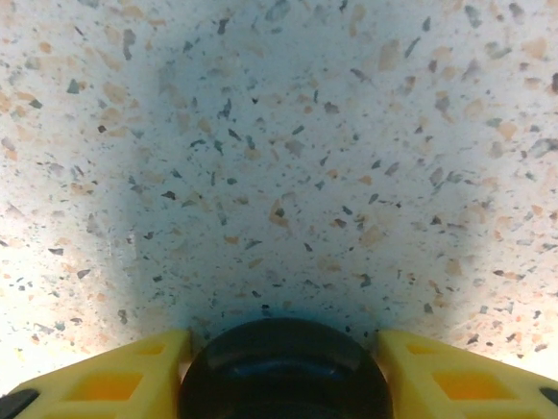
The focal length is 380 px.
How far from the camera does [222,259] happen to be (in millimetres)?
84

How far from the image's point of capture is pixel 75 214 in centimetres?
8.1

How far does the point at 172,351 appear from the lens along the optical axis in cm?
7.8

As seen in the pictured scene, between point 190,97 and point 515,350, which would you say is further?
point 515,350

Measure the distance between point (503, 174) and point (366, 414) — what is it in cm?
5.5

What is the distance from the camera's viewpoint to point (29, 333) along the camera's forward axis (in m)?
0.095

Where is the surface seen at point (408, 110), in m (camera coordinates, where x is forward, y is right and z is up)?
(0.070, 0.024, 0.018)

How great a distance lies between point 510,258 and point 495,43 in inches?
1.77

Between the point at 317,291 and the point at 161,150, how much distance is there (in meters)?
0.046

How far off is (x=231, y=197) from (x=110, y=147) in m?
0.026

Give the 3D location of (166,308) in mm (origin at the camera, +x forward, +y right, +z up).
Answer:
(90, -27, -24)

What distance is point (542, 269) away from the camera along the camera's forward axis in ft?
0.271

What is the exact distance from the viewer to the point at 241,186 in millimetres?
77

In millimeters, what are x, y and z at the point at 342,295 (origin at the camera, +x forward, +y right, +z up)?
(87, 15, -20)

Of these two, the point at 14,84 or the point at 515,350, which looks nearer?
the point at 14,84

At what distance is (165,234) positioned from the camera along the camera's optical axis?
0.269ft

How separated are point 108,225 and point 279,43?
2.05 inches

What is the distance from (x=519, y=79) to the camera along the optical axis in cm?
6.7

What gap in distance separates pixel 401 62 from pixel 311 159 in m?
0.024

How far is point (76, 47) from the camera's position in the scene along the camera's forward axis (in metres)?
0.067
